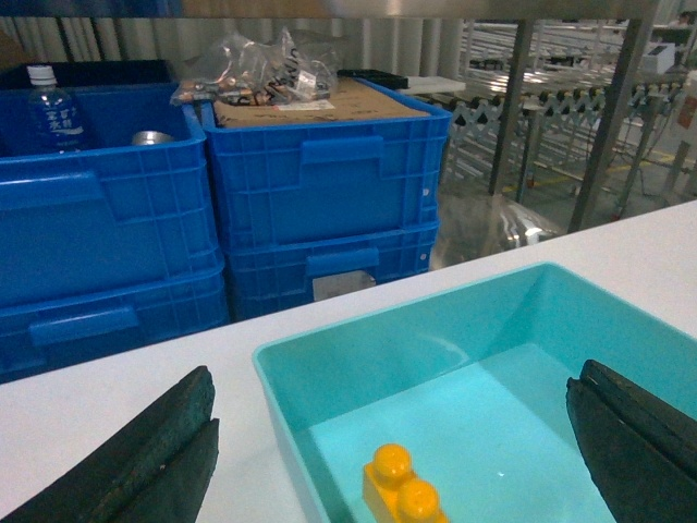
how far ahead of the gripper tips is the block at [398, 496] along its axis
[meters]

0.091 meters

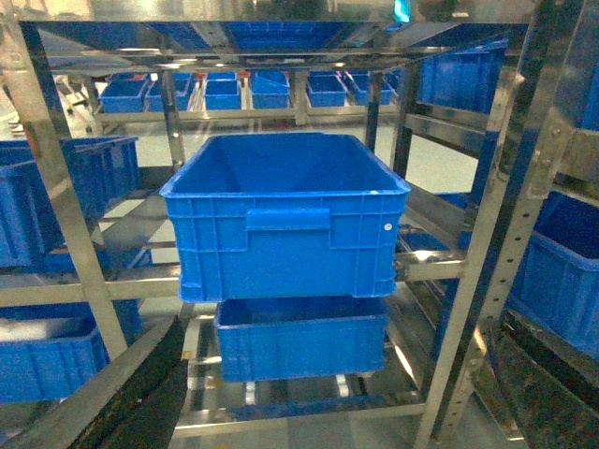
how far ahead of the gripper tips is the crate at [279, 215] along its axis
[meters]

0.338 meters

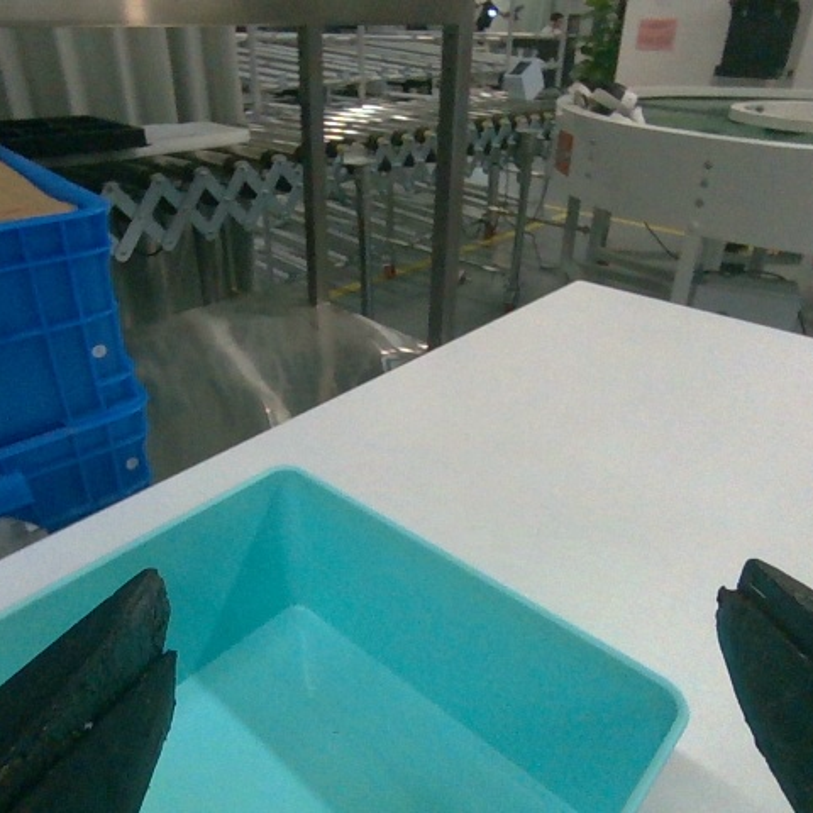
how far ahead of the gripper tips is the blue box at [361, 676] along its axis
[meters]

0.181 meters

